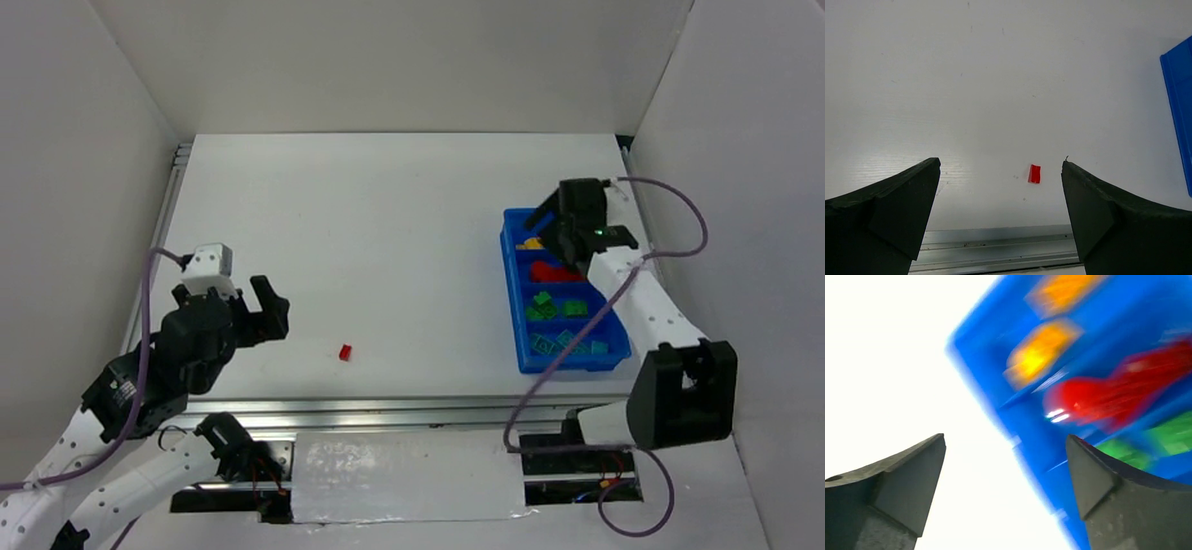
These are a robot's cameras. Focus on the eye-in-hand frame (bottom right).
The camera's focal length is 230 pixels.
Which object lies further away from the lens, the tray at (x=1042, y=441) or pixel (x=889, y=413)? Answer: pixel (x=889, y=413)
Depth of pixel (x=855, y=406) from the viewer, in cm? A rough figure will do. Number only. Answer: 47
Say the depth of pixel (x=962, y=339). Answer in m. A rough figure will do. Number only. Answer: 0.23
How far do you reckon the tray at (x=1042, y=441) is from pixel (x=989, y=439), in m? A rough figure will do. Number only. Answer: 0.09
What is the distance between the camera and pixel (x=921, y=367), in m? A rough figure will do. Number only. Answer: 0.37
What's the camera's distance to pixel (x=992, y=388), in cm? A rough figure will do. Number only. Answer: 25
